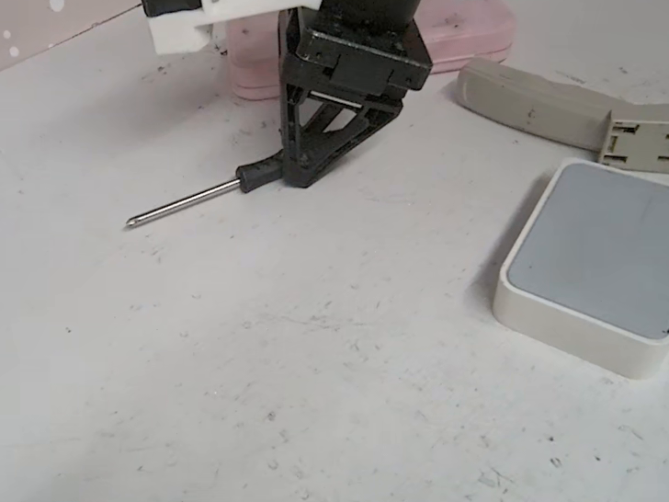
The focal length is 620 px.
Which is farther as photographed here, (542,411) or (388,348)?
(388,348)

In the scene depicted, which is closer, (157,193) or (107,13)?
(157,193)

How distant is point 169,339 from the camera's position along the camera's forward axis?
0.298 m

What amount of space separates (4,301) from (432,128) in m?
0.281

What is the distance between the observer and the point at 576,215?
0.324 meters

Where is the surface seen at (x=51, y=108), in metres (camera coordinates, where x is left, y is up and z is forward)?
(0.222, 0.104, 0.452)

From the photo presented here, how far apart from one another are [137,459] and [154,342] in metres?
0.059

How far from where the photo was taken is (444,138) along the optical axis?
41.1 cm

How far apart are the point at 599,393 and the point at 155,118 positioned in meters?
0.322

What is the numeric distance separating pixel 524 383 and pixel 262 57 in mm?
267

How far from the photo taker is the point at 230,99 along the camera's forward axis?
451 mm

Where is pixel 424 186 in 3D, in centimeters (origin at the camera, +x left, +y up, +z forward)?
(-4.8, 3.6, 37.8)

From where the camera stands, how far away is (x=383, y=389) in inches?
11.08

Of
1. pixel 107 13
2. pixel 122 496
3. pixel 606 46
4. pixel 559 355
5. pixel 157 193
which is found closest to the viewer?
pixel 122 496

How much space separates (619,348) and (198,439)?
179 millimetres

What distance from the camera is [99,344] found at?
0.296m

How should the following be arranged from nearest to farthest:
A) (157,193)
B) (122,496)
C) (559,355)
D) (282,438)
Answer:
(122,496) < (282,438) < (559,355) < (157,193)

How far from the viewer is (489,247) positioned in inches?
13.47

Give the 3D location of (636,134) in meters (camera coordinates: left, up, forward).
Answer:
(-0.157, 0.059, 0.369)

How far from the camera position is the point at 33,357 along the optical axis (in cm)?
29.0

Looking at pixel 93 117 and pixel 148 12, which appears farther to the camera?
pixel 93 117

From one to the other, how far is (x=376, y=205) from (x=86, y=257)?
0.169m

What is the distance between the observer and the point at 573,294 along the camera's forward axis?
0.949ft
